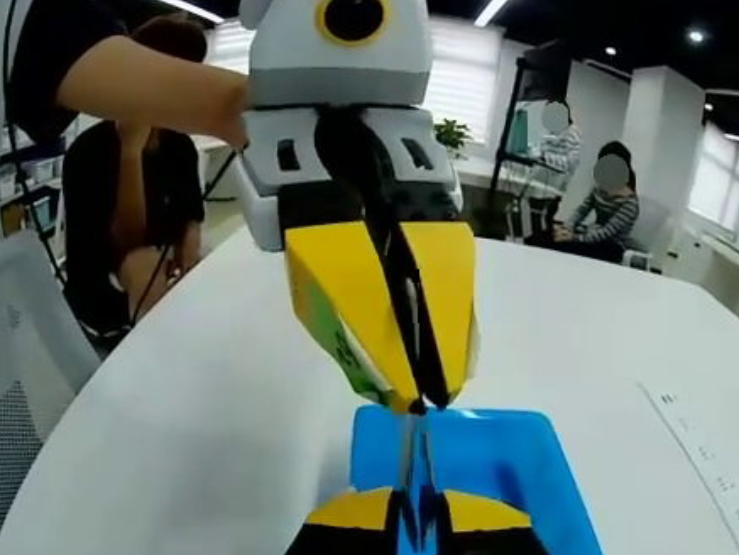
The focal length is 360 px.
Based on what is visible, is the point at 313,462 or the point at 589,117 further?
the point at 589,117

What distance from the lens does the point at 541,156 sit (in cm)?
164.8

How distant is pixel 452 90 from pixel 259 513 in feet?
14.656

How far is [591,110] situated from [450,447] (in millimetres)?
4838

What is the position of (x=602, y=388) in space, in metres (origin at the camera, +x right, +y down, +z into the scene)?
(0.236, 0.107, 0.293)

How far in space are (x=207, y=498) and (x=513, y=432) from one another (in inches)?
7.86

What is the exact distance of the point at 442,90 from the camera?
150.20 inches

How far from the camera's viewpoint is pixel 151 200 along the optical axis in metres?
0.823

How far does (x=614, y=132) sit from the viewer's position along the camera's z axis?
3.551 m

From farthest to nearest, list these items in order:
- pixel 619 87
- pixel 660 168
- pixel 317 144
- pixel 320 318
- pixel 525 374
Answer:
pixel 619 87, pixel 660 168, pixel 525 374, pixel 317 144, pixel 320 318

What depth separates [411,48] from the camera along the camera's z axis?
5.10 inches

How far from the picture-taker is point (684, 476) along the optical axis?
0.178 meters

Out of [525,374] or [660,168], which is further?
[660,168]

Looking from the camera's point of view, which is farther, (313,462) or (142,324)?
(142,324)

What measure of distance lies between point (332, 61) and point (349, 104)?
2.2 cm

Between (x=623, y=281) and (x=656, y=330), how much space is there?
0.215 metres

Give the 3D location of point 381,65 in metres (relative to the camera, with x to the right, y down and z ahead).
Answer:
(0.002, -0.089, 0.131)

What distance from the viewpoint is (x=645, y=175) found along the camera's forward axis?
9.486 feet

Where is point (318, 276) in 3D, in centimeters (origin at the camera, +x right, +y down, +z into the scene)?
(-1.1, 0.0, 7.9)

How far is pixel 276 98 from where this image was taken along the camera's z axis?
13.4cm

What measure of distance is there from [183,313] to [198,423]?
0.173m

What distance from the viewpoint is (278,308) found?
390 mm

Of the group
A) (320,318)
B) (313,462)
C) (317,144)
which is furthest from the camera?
(313,462)
